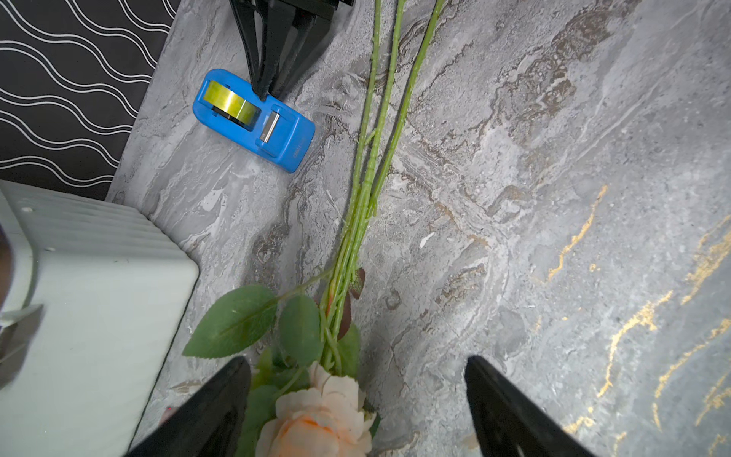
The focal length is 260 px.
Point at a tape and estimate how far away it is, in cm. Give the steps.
Position in the image: (227, 101)
Edges: (205, 90), (255, 119)
Size in pixels = √((255 - 205)² + (119 - 90)²) = 58 px
Actual size ≈ 4.7 cm
Depth = focal length · actual size / size in pixels = 260 · 4.7 / 58 = 21.1 cm
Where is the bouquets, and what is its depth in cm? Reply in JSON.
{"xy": [366, 185], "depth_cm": 19.7}
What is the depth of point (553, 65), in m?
0.175
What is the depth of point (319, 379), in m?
0.141
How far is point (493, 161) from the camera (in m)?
0.183
